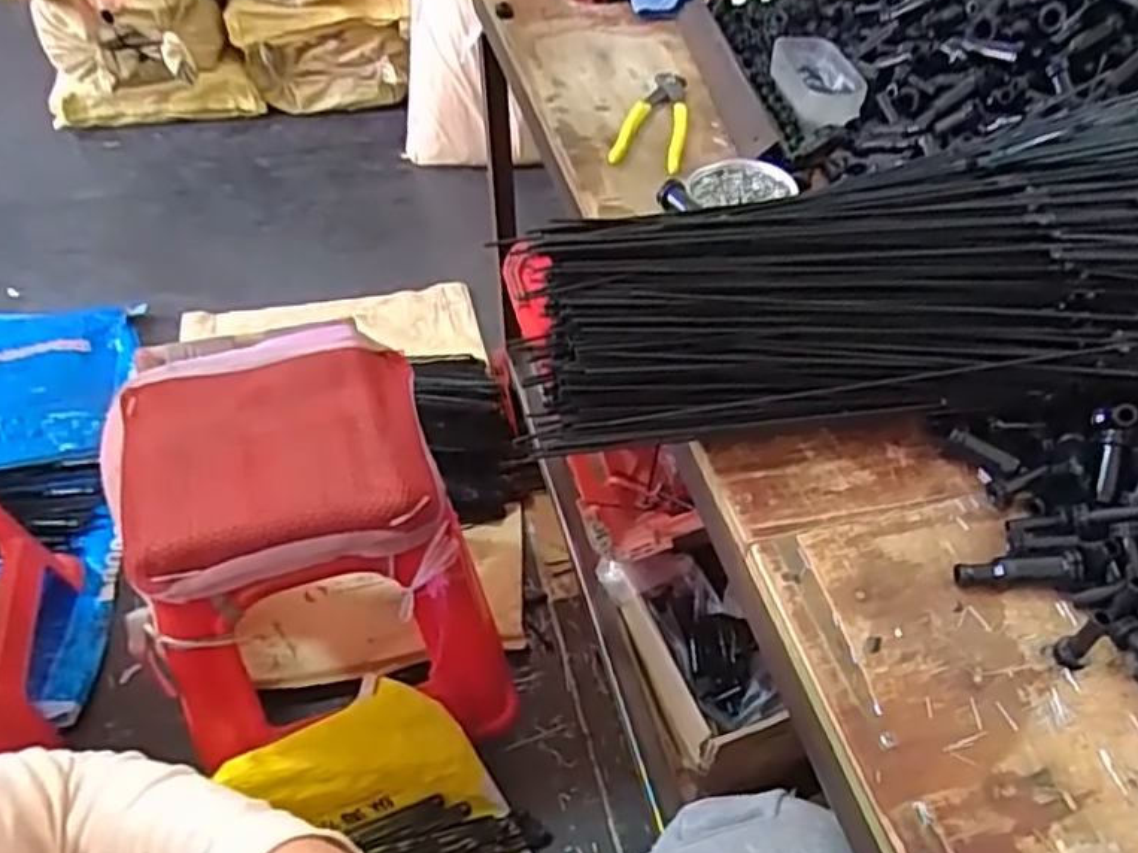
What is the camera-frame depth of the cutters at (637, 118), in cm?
79.2
